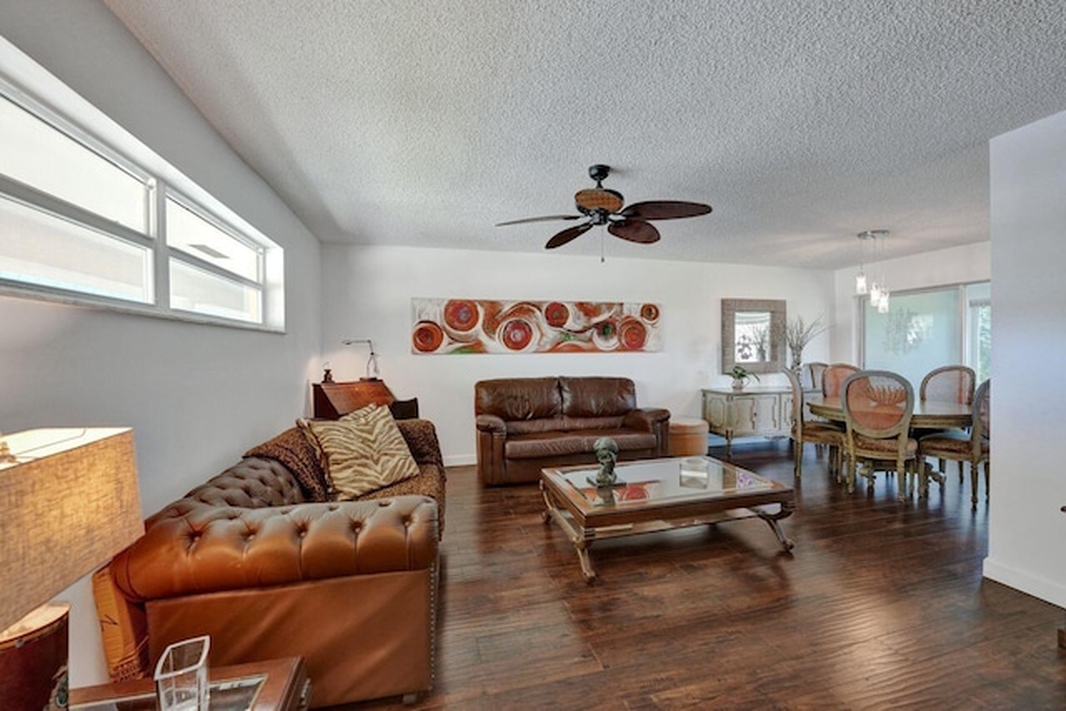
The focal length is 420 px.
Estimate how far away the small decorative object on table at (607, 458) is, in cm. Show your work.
Edges: (603, 436), (606, 487)
Actual size ≈ 34.3 cm
Apparent size = sqrt((606 - 603)^2 + (487 - 436)^2) = 51 px
Distance = focal length * actual size / apparent size = 420 * 34.3 / 51 = 282.5 cm
